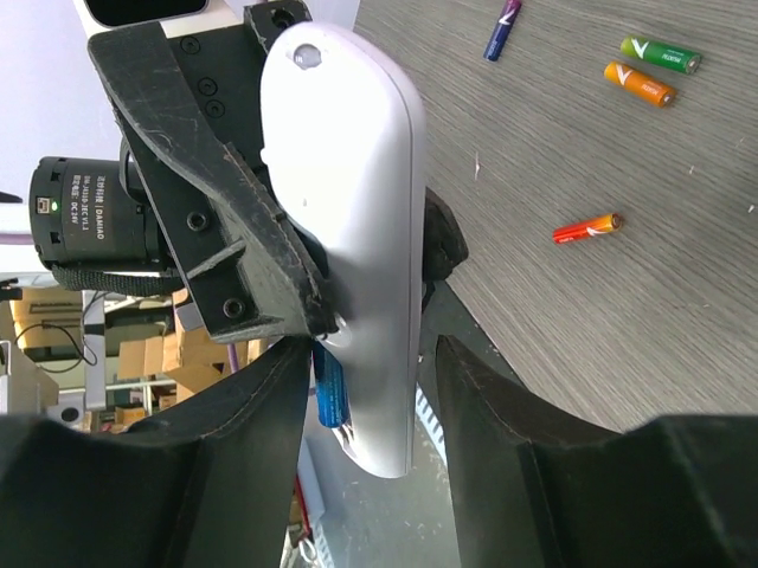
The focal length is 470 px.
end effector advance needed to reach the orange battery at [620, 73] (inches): 7
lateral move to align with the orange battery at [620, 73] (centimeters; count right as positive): +14
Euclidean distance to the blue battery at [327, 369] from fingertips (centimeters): 3
